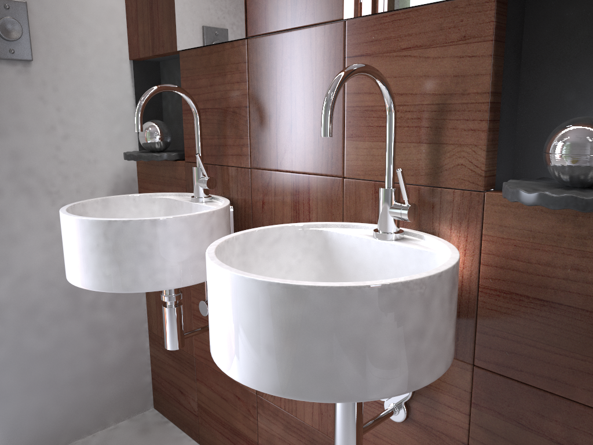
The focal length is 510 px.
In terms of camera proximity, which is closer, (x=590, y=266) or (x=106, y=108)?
(x=590, y=266)

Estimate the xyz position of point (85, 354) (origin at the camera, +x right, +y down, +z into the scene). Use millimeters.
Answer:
(-715, 446, 1740)

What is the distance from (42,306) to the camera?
162cm

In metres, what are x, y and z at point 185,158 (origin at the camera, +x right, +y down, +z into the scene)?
(-0.33, -0.19, 1.54)

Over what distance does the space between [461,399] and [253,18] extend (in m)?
0.95

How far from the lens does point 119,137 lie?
172 centimetres

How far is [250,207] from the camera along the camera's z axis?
134 cm

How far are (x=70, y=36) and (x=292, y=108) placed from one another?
843mm

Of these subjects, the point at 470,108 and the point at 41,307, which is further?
the point at 41,307

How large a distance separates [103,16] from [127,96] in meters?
0.25

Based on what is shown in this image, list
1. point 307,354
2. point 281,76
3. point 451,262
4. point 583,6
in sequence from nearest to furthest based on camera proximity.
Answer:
1. point 307,354
2. point 451,262
3. point 583,6
4. point 281,76

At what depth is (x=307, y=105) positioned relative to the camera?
1.14 m

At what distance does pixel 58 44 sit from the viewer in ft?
5.07

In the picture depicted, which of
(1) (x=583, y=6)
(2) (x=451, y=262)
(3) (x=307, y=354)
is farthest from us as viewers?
(1) (x=583, y=6)

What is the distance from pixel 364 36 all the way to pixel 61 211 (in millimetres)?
793

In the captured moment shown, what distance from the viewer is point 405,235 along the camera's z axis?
38.6 inches

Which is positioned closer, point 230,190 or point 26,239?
point 230,190

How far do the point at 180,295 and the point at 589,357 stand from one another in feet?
3.18

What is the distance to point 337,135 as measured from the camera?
3.57 ft

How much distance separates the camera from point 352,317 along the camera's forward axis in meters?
0.67

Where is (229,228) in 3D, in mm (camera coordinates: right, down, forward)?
(-171, 14, 1313)

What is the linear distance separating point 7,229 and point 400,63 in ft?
4.04

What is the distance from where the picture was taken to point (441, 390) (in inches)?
39.0
